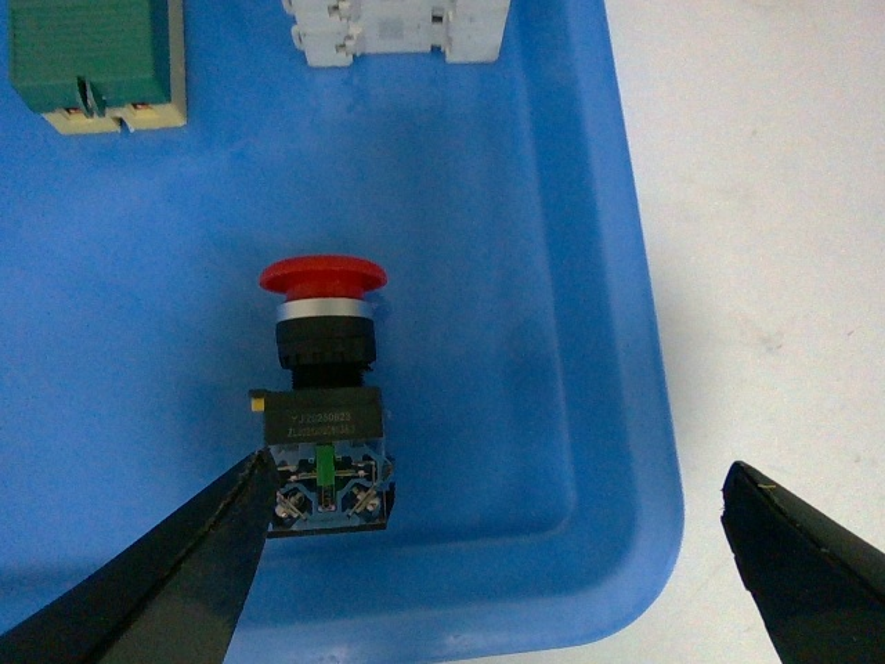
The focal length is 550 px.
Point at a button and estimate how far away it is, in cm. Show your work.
Pixel: (325, 394)
Edges: (314, 256), (325, 531)
Size in pixels = √((325 − 314)² + (531 − 256)²) = 275 px
Physical size ≈ 7.5 cm
Distance = focal length × physical size ÷ size in pixels = 550 × 7.5 ÷ 275 = 15.0 cm
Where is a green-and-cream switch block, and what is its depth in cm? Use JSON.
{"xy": [97, 62], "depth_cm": 17.1}
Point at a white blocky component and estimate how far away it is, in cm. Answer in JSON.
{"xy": [394, 28], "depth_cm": 19.7}
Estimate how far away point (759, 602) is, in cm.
8.9
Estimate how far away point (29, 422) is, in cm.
17.5
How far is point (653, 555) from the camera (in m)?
0.15
